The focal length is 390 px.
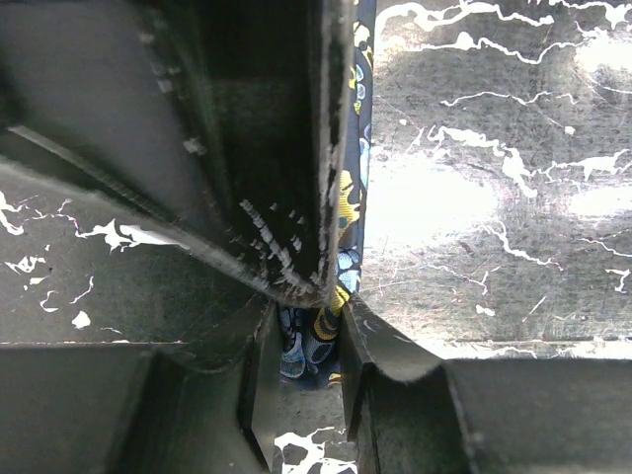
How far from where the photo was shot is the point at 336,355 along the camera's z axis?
123 mm

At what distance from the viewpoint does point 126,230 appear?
0.151m

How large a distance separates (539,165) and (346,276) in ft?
0.344

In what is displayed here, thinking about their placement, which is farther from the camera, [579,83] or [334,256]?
[579,83]

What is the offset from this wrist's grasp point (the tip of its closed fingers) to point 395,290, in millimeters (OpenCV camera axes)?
(35, 2, 12)

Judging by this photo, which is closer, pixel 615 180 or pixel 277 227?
pixel 277 227

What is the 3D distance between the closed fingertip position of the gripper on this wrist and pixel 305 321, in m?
0.032

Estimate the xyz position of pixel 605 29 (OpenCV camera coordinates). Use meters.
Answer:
(0.125, -0.092, 0.165)

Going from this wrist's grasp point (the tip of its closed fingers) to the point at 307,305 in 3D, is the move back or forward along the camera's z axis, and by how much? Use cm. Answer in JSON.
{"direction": "back", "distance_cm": 4.4}

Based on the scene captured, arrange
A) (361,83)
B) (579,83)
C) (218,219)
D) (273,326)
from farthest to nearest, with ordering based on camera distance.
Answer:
1. (579,83)
2. (361,83)
3. (273,326)
4. (218,219)

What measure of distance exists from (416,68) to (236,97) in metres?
0.122

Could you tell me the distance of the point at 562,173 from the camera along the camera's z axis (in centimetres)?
16.6

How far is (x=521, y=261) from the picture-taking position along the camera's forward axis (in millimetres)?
166

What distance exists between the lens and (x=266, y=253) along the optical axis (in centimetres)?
8.9

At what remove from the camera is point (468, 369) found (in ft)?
0.111

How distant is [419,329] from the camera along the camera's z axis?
163 mm

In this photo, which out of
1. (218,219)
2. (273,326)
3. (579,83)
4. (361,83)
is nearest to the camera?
(218,219)

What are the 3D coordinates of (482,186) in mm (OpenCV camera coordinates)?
(70, -23, 163)

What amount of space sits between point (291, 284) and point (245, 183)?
3.3cm

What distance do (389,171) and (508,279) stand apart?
0.229 ft

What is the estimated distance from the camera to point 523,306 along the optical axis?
0.547ft

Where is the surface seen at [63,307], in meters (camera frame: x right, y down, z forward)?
(-0.100, 0.026, 0.150)

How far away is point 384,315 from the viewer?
162 mm

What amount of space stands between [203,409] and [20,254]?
0.141m

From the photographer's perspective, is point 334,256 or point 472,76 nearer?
point 334,256

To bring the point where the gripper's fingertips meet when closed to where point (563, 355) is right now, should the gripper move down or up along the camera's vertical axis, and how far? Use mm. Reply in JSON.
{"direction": "down", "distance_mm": 32}

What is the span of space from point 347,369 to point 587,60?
0.167 metres
